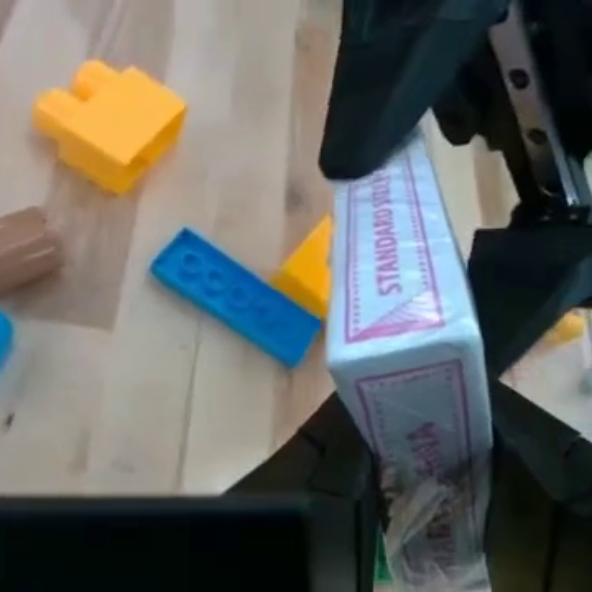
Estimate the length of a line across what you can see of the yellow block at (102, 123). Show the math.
Real size ≈ 7.1 cm
Endpoints: (69, 166), (143, 71)
Size in the image = sqrt((143 - 69)^2 + (166 - 71)^2) = 120 px
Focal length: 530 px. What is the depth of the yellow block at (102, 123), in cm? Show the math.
Depth = focal length * real size / size in the image = 530 * 7.1 / 120 = 31.4 cm
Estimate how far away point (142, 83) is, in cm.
30.9
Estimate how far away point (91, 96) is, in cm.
29.7
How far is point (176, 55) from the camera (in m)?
0.37
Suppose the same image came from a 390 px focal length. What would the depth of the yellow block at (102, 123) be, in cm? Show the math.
Depth = focal length * real size / size in the image = 390 * 7.1 / 120 = 23.1 cm
